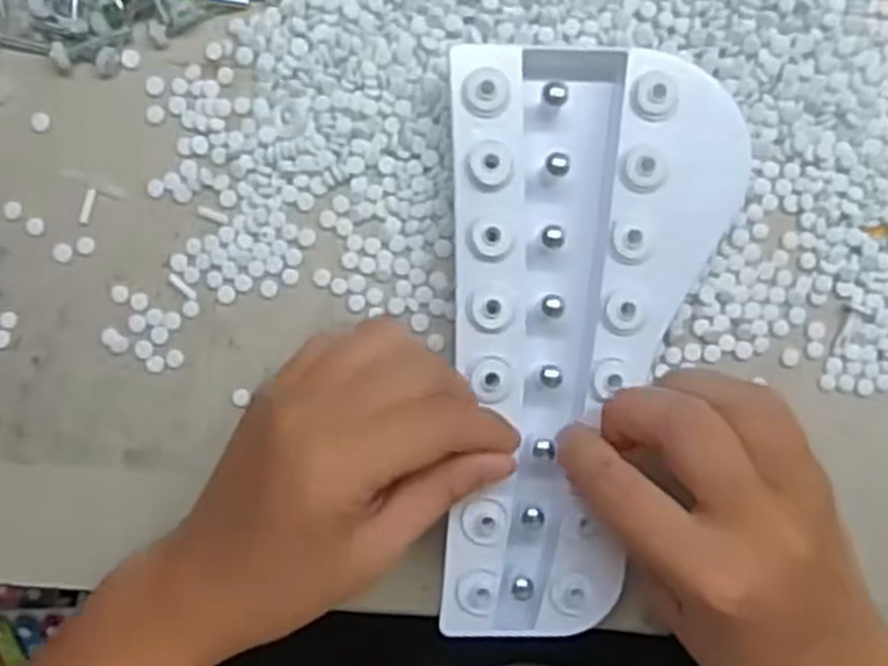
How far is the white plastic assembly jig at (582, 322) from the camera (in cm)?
36.7
